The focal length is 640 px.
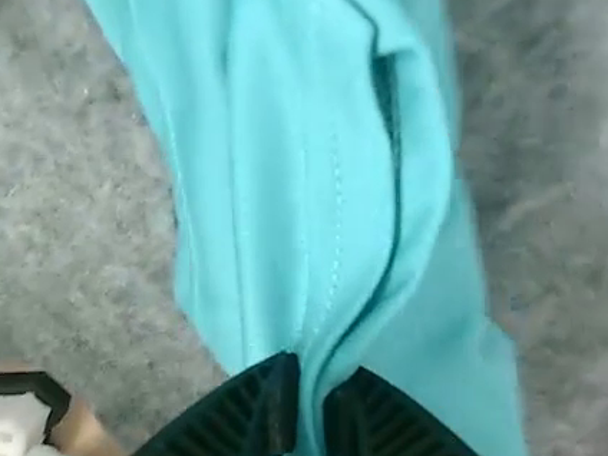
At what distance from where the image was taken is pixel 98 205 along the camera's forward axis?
19.5 cm

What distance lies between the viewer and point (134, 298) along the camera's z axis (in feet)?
0.68

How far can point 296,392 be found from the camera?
12.9 cm

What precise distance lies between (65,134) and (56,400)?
99 mm

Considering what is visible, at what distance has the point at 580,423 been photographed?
20.5 centimetres

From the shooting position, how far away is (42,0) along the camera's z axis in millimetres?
171

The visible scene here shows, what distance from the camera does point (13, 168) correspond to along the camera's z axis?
194mm

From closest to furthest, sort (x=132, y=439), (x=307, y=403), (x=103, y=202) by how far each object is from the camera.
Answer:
(x=307, y=403)
(x=103, y=202)
(x=132, y=439)

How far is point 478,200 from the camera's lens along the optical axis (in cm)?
17.6

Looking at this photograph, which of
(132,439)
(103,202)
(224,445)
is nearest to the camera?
(224,445)

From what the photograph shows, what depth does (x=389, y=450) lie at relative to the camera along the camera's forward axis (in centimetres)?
10.0

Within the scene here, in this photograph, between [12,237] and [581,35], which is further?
[12,237]

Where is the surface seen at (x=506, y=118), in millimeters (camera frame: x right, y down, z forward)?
(52, -28, 165)

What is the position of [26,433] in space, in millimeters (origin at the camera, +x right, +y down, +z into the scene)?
(-93, 69, 222)

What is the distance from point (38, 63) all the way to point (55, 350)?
9.5 centimetres

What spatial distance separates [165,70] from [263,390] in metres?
0.08

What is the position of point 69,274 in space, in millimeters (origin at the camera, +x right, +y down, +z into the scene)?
(-72, 15, 208)

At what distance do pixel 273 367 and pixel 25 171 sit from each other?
4.26 inches

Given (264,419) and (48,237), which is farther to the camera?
(48,237)

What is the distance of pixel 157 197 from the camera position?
0.626 ft

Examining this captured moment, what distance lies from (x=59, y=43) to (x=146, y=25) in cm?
3.0

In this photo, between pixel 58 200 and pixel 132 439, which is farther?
pixel 132 439

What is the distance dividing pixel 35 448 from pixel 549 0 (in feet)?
0.69
